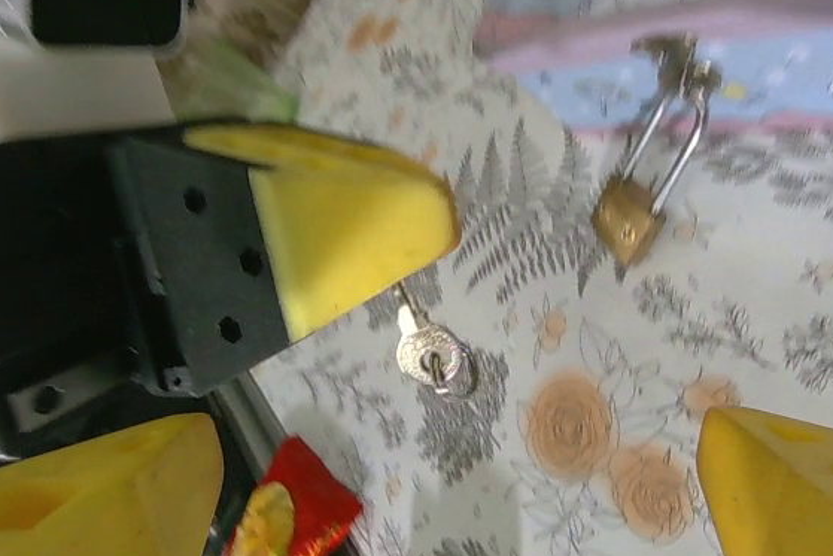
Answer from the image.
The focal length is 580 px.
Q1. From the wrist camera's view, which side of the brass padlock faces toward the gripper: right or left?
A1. left

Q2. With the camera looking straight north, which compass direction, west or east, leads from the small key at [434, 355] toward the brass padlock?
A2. east

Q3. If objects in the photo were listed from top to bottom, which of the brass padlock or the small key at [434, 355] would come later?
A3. the small key

